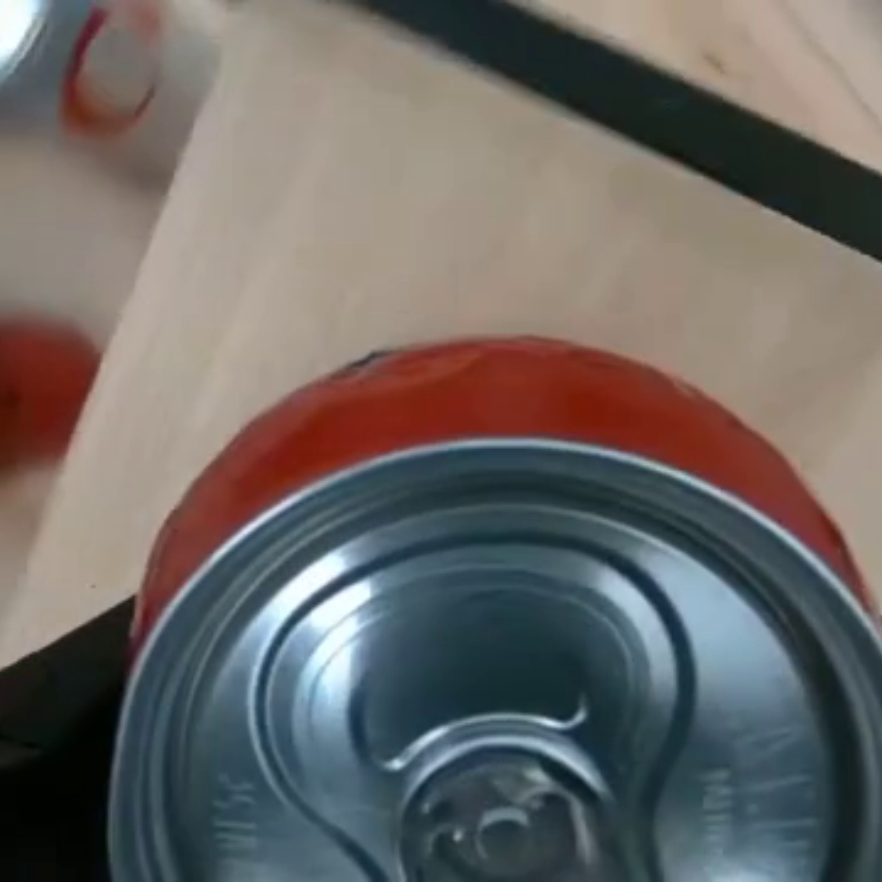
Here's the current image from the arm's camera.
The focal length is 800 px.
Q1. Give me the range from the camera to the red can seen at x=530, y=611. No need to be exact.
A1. About 7 centimetres.

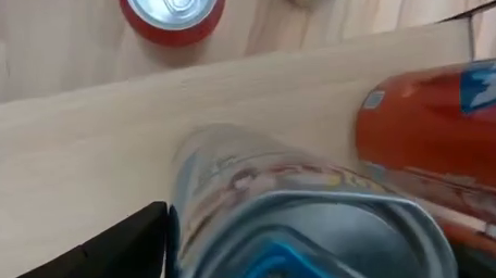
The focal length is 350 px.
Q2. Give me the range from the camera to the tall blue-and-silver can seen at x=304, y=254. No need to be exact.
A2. About 6 centimetres.

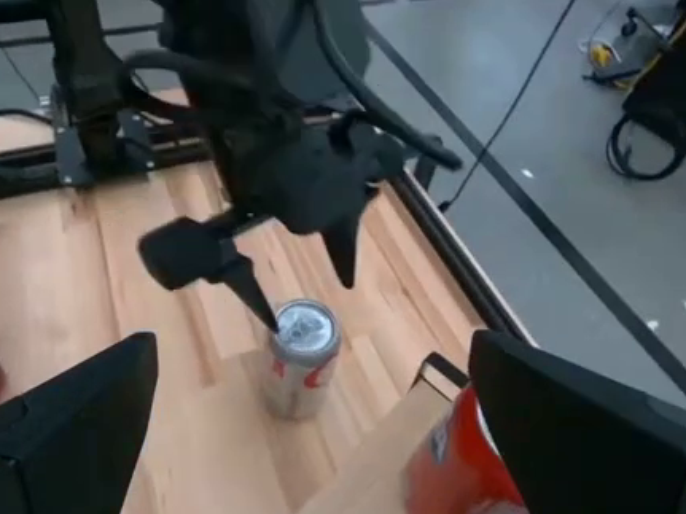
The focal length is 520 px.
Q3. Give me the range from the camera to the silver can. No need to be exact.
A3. About 41 centimetres.

